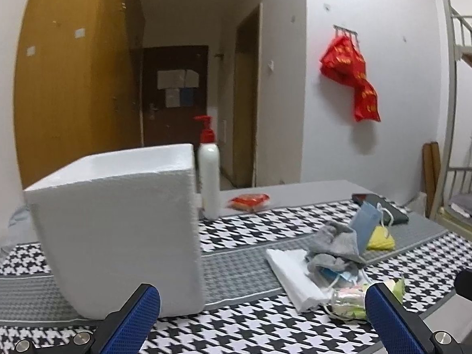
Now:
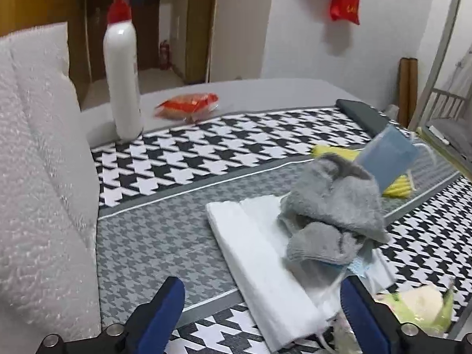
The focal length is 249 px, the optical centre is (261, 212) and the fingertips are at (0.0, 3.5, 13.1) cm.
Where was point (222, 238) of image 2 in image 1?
[274, 264]
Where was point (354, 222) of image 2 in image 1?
[342, 252]
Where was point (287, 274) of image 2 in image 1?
[307, 278]
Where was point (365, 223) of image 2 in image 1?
[348, 252]
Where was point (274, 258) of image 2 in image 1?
[301, 273]
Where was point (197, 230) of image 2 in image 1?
[260, 264]
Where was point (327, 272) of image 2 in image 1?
[329, 279]
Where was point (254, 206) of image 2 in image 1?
[292, 253]
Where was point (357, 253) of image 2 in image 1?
[345, 268]
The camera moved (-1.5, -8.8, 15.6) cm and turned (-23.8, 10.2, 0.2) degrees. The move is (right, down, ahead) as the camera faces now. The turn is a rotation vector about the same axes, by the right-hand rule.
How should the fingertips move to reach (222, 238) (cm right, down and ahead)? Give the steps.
In image 1: (274, 264)
Lens distortion: small
Corrected for the turn = (274, 264) rotated by (23.8, -10.2, -0.2) degrees = (229, 159)
Disparity in y = 159 - 238 = -79 px
Pixels from centre = 159 - 212 = -53 px
Depth = (focal length * move down - pixels from centre * move ahead) / disparity = (249 * (-8.8) - (-53) * 15.6) / (-79) = (-2191.2 - (-826.8)) / (-79) = -1364.4 / (-79) = 17.3 cm
Right of the camera = (x - centre x) * depth / focal length = (222 - 261) * 17.3 / 249 = -2.7 cm
Down from the camera = (y - centre y) * depth / focal length = (238 - 212) * 17.3 / 249 = 1.8 cm
Offset = (right, down, depth) - fingertips = (-2.7, 1.8, 17.3) - (0.0, 3.5, 13.1) = (-2.7, -1.7, 4.2) cm
Would the fingertips close on that exact spot? no
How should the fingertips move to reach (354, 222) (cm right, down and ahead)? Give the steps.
In image 1: (342, 252)
Lens distortion: small
Corrected for the turn = (342, 252) rotated by (23.8, -10.2, -0.2) degrees = (296, 147)
Disparity in y = 147 - 222 = -75 px
Pixels from centre = 147 - 212 = -65 px
Depth = (focal length * move down - pixels from centre * move ahead) / disparity = (249 * (-8.8) - (-65) * 15.6) / (-75) = (-2191.2 - (-1014)) / (-75) = -1177.2 / (-75) = 15.7 cm
Right of the camera: about 6.2 cm
Down from the camera: about 0.6 cm
Offset = (right, down, depth) - fingertips = (6.2, 0.6, 15.7) - (0.0, 3.5, 13.1) = (6.2, -2.9, 2.6) cm
Would the fingertips close on that exact spot? no
